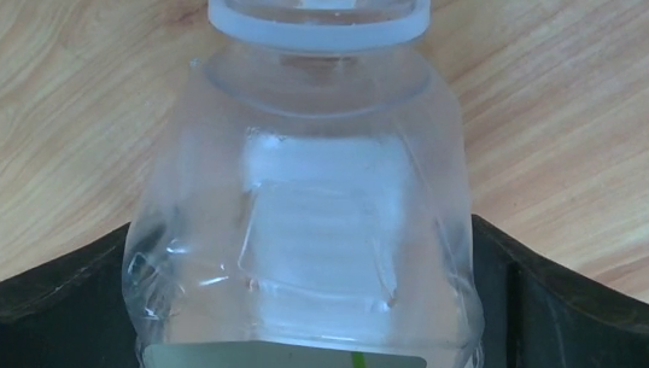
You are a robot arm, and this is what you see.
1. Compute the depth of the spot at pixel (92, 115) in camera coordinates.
approximately 16.9 cm
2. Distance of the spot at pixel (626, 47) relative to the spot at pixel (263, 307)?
approximately 12.0 cm
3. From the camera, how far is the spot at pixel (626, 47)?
approximately 13.9 cm
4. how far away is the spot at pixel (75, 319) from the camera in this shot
approximately 9.3 cm
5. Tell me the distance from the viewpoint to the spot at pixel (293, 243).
approximately 12.7 cm
